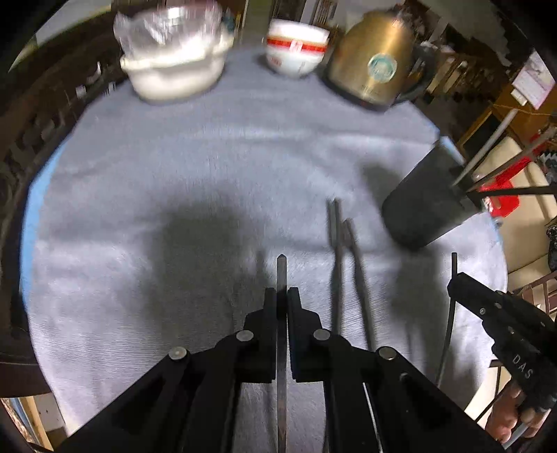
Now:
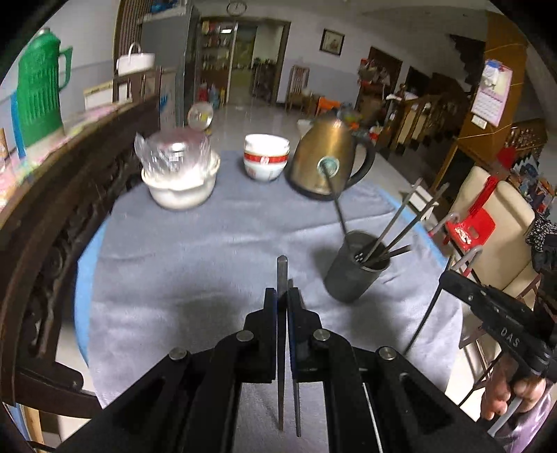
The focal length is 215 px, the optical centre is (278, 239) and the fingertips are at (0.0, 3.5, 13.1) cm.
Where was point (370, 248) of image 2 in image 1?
[456, 176]
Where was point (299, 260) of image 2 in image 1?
[346, 174]
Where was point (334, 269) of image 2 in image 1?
[400, 194]
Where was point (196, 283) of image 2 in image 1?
[186, 197]
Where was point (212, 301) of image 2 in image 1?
[209, 225]
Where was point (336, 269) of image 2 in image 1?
[412, 193]
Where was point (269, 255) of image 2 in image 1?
[300, 160]
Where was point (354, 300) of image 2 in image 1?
[420, 247]
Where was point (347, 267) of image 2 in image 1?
[438, 191]
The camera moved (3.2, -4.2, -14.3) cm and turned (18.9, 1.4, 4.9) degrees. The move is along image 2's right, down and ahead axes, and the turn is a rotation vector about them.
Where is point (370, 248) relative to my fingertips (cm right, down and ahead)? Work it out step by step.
Match in image 1: (456, 176)
Lens distortion: too large to triangulate
Depth by eye ≈ 33.2 cm
Right of the camera ≈ 15.3 cm
Down from the camera ≈ 1.5 cm
From the fingertips = (right, down, depth) − fingertips = (15.3, 1.5, 33.2) − (0.0, 3.5, 13.1) = (15.3, -2.0, 20.1) cm
Between the fingers? no
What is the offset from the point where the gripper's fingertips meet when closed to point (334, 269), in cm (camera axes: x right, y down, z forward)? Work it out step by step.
Match in image 1: (400, 194)
Lens distortion: too large to triangulate
Depth by eye ≈ 33.3 cm
Right of the camera ≈ 9.0 cm
Down from the camera ≈ 4.7 cm
From the fingertips = (right, down, depth) − fingertips = (9.0, 4.7, 33.3) − (0.0, 3.5, 13.1) = (9.0, 1.2, 20.2) cm
Between the fingers? no
